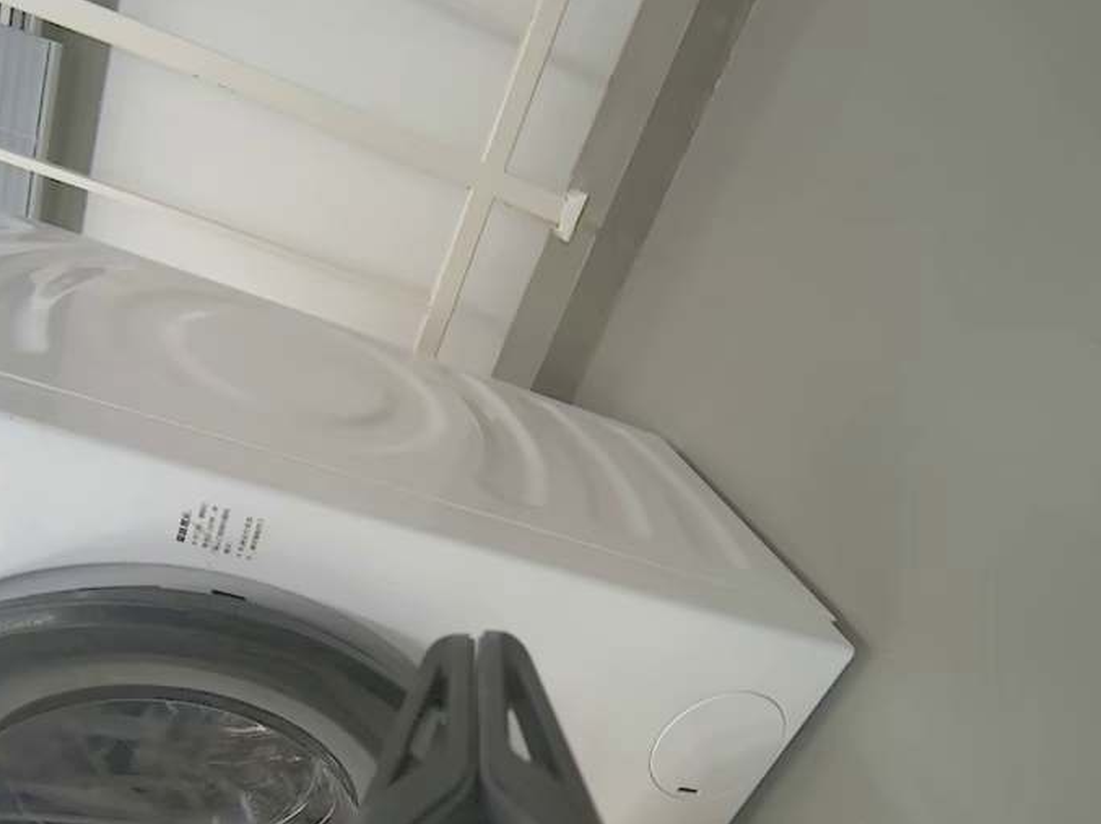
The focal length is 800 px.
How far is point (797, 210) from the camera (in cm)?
79.1
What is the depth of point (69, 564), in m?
0.420
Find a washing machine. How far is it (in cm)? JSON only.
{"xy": [43, 535], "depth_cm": 41.2}
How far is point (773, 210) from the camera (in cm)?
83.7
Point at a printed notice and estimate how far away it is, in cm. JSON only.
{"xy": [225, 532], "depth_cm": 43.0}
